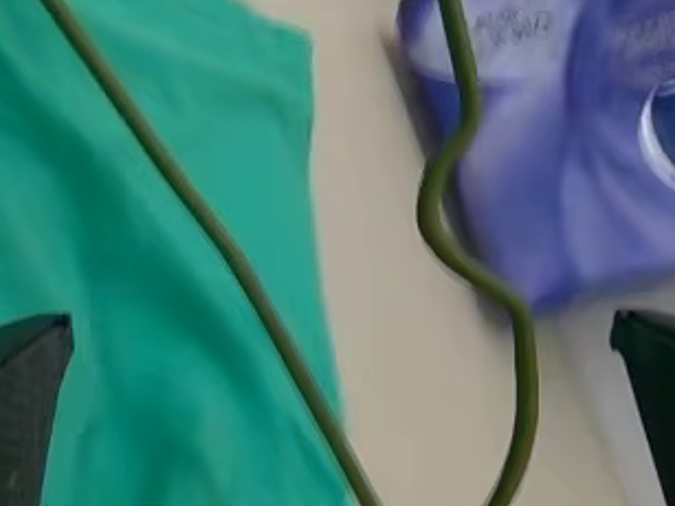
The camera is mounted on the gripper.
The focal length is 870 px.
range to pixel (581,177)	59 centimeters.
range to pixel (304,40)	47 centimeters.
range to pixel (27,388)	8 centimeters.
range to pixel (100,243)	25 centimeters.
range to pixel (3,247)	22 centimeters.
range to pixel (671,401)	9 centimeters.
